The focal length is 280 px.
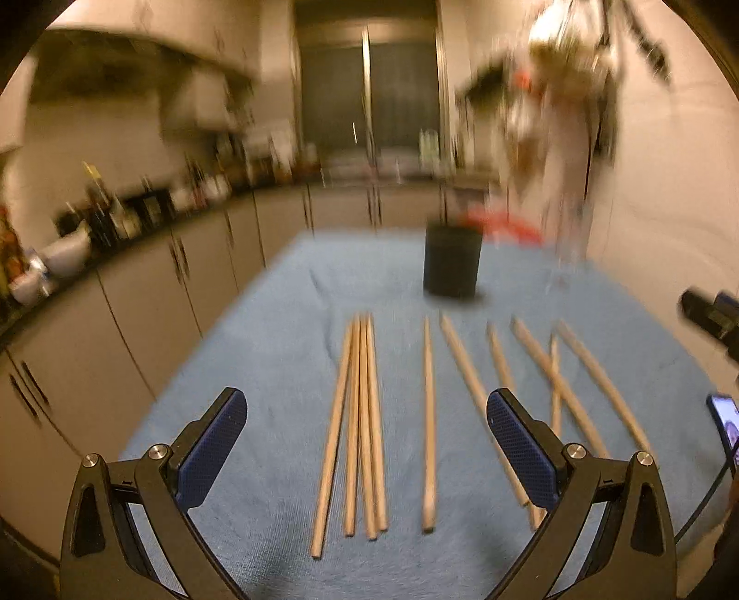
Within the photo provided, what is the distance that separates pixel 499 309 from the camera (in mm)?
352

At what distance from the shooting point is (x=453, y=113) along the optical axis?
1609mm

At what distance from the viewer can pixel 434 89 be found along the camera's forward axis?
1622 millimetres

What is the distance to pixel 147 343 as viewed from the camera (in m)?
0.767

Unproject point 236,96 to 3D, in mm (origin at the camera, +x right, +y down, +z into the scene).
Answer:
(-1024, -1650, 1584)

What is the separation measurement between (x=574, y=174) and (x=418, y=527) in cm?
99.7

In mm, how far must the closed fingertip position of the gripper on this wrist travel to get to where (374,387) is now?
114

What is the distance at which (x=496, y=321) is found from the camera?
328 millimetres

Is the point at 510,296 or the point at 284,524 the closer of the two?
the point at 284,524

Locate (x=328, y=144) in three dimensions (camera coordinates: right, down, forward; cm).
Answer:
(-29.9, -124.5, 190.0)

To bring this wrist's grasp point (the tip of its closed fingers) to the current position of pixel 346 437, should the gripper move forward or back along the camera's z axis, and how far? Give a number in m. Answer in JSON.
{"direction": "forward", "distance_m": 0.065}

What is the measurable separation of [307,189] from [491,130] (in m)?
1.137

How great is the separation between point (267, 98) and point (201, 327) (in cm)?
175.5

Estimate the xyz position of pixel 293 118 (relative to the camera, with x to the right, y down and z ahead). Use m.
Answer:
(-0.551, -1.404, 1.719)

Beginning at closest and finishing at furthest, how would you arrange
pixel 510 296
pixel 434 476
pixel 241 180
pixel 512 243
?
pixel 434 476
pixel 510 296
pixel 512 243
pixel 241 180

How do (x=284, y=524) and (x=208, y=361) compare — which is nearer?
(x=284, y=524)

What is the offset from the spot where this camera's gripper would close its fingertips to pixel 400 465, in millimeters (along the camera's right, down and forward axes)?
(23, 73, 42)

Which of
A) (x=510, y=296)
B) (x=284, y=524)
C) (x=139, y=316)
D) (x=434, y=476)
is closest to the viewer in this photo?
(x=284, y=524)

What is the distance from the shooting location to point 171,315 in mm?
905

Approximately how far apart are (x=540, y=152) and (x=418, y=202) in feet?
2.483

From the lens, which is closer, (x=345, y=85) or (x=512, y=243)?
(x=512, y=243)

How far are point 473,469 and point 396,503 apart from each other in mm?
58

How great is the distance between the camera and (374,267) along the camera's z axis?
0.482 metres

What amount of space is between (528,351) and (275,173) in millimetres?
1716

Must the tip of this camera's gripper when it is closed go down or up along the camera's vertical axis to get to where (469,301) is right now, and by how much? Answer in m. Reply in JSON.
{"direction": "up", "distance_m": 0.043}

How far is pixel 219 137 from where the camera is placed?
5.123 ft

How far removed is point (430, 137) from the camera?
5.808 ft
